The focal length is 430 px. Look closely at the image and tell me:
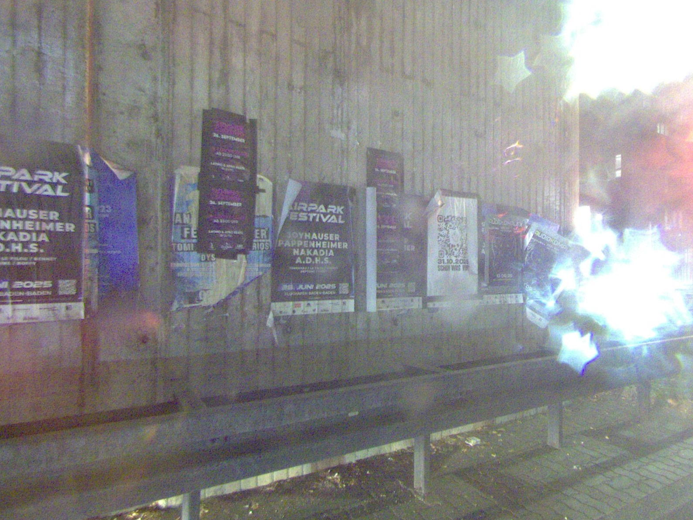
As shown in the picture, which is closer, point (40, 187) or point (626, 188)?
point (40, 187)

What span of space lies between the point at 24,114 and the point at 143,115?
51cm

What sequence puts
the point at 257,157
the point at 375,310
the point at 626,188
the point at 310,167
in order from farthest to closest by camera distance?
1. the point at 626,188
2. the point at 375,310
3. the point at 310,167
4. the point at 257,157

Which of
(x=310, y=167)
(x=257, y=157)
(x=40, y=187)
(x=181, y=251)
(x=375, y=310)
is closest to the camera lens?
(x=40, y=187)

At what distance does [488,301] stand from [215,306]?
2.30 meters

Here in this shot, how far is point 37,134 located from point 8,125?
0.12 meters

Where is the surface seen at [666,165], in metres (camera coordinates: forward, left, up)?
(45.02, -34.51, 9.81)

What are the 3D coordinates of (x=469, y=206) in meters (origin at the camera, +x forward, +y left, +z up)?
(3.58, -1.03, 0.43)

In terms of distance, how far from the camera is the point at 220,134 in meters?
2.56

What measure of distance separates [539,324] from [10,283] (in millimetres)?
3764

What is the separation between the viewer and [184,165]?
2490 mm

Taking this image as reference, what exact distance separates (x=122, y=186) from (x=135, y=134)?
278mm

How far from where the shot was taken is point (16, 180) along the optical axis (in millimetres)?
2106

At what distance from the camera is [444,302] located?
11.3 ft

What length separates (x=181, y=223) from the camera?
2.49m

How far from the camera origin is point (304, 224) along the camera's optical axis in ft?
9.33

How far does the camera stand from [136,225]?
7.88ft

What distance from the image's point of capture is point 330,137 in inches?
116

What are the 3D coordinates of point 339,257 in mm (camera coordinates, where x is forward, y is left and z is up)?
(2935, 44, 17)

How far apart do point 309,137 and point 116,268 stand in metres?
1.38

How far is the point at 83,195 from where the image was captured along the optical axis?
2.24 metres

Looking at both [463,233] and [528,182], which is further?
[528,182]
